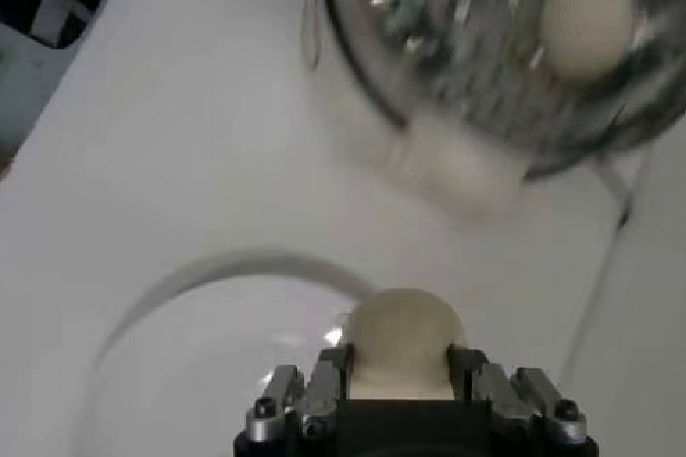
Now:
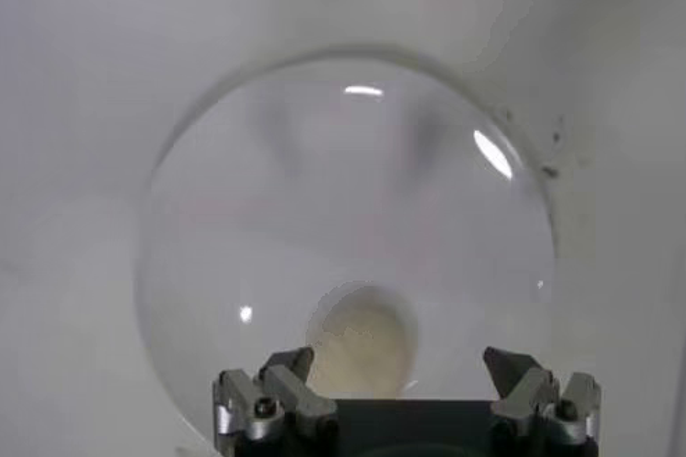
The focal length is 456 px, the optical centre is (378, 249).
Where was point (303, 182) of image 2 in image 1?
[231, 364]
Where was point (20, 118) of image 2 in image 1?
[19, 248]
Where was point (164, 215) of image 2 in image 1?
[110, 363]
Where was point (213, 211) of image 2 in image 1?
[151, 368]
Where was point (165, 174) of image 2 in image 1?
[125, 333]
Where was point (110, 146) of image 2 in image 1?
[87, 291]
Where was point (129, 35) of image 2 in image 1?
[139, 213]
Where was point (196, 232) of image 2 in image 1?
[131, 382]
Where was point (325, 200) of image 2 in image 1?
[243, 381]
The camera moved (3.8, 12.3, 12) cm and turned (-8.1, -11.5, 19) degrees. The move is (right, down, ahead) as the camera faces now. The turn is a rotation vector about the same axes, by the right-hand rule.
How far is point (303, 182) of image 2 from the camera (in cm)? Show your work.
In image 1: (231, 364)
Lens distortion: small
Without the rotation = (231, 364) rotated by (8.1, 11.5, -19) degrees = (360, 320)
Shift in y = 320 - 182 = 138 px
Pixels from centre = 320 - 249 = 71 px
Depth = (focal length · move down - pixels from centre · move ahead) / shift = (456 · 12.3 - 71 · 12) / 138 = (5608.8 - 852) / 138 = 4756.8 / 138 = 34.5 cm
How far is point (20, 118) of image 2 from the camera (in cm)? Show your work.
In image 1: (19, 248)
Lens distortion: small
Without the rotation = (19, 248) rotated by (8.1, 11.5, -19) degrees = (155, 277)
Shift in y = 277 - 118 = 159 px
Pixels from centre = 277 - 249 = 28 px
Depth = (focal length · move down - pixels from centre · move ahead) / shift = (456 · 12.3 - 28 · 12) / 159 = (5608.8 - 336) / 159 = 5272.8 / 159 = 33.2 cm
